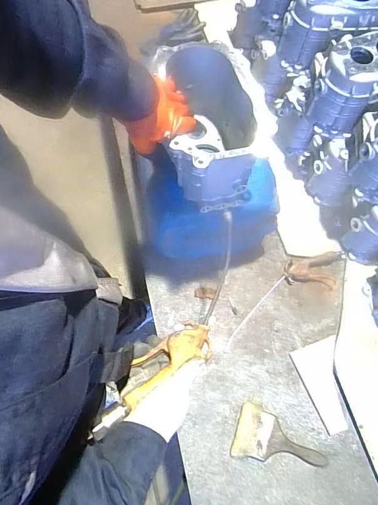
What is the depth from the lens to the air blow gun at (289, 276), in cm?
86.1
